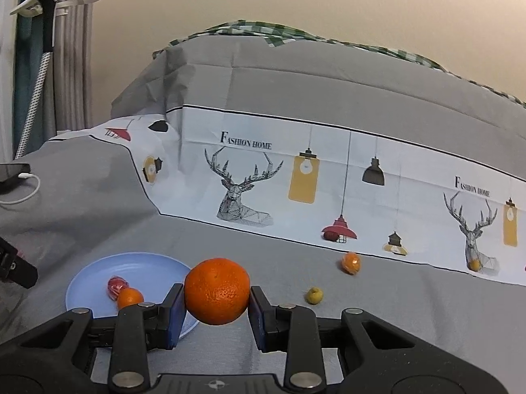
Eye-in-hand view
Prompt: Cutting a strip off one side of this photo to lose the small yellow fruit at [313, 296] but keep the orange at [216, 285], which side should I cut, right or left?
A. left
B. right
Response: B

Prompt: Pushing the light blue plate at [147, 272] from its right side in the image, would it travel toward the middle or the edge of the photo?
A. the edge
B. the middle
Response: A

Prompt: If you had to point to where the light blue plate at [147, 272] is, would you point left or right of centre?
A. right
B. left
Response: B

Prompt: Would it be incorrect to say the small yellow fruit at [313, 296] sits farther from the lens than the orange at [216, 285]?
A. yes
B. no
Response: B

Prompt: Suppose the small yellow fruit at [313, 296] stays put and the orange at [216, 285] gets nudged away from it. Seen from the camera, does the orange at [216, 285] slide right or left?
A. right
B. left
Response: B

